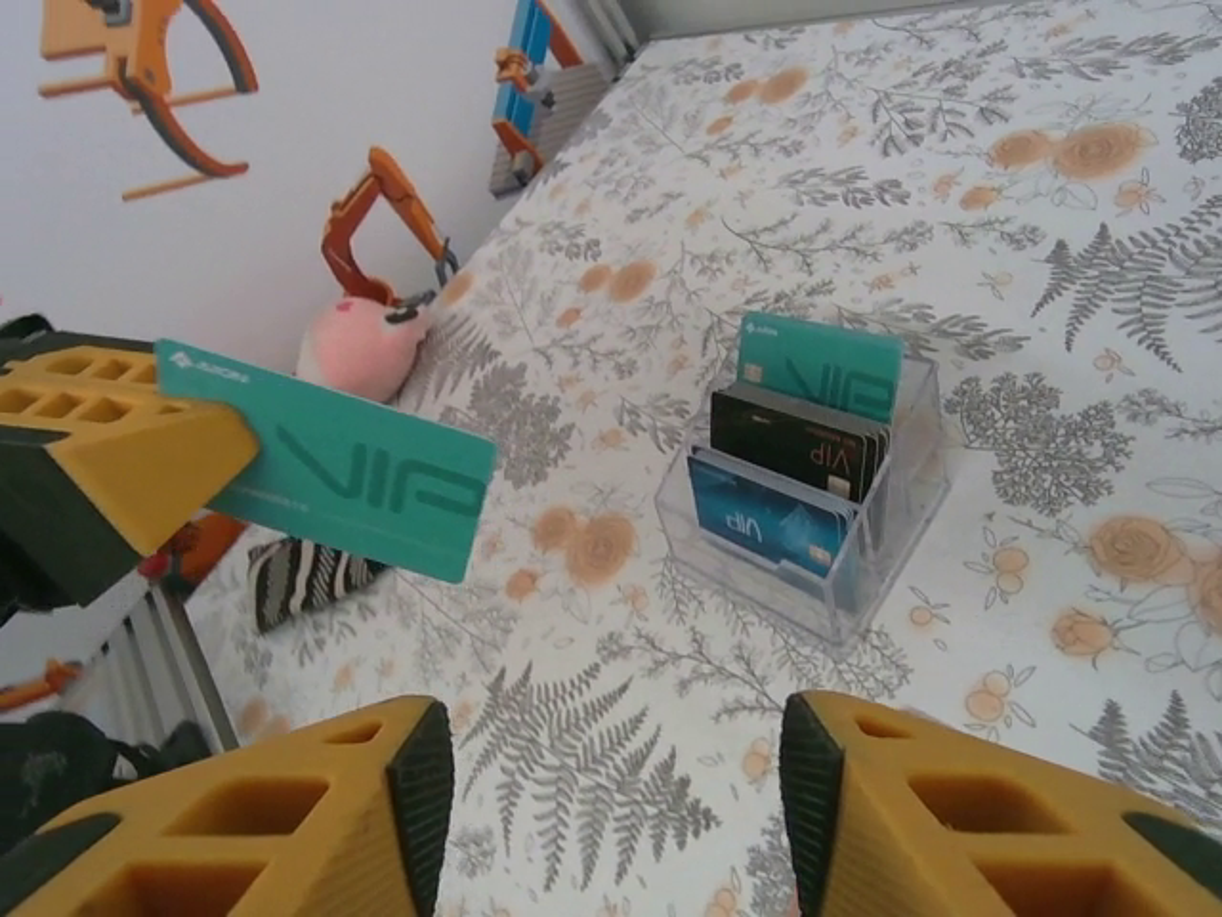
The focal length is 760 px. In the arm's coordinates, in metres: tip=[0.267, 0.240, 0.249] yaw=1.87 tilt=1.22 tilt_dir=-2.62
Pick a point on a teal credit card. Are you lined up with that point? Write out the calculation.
Teal credit card: pixel (375, 482)
Spot straight below the gripper: below the picture
Error right in the picture ≈ -0.085 m
Error up in the picture ≈ 0.087 m
Picture right, in the arm's axes = (cos(yaw), sin(yaw)) = (cos(1.87), sin(1.87)) = (-0.295, 0.956)
Picture up, in the arm's axes = (-sin(yaw), cos(yaw)) = (-0.956, -0.295)
Move = error right × picture right + error up × picture up = -0.085 × (-0.295, 0.956) + 0.087 × (-0.956, -0.295) = (-0.058, -0.107) m
Goal = tip + move = (0.267, 0.240) + (-0.058, -0.107) = (0.209, 0.133) m
Length of the move = √((-0.058)² + (-0.107)²) = 0.122 m
Lined up (within 0.02 m)? 0.122 ≥ 0.02, so no
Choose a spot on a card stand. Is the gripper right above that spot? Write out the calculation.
Card stand: pixel (833, 606)
Spot straight below the gripper: below the picture
Error right in the picture ≈ -0.018 m
Error up in the picture ≈ 0.113 m
Picture right, in the arm's axes = (cos(yaw), sin(yaw)) = (cos(1.87), sin(1.87)) = (-0.295, 0.956)
Picture up, in the arm's axes = (-sin(yaw), cos(yaw)) = (-0.956, -0.295)
Move = error right × picture right + error up × picture up = -0.018 × (-0.295, 0.956) + 0.113 × (-0.956, -0.295) = (-0.103, -0.051) m
Goal = tip + move = (0.267, 0.240) + (-0.103, -0.051) = (0.164, 0.189) m
Length of the move = √((-0.103)² + (-0.051)²) = 0.115 m
Lined up (within 0.02 m)? 0.115 ≥ 0.02, so no
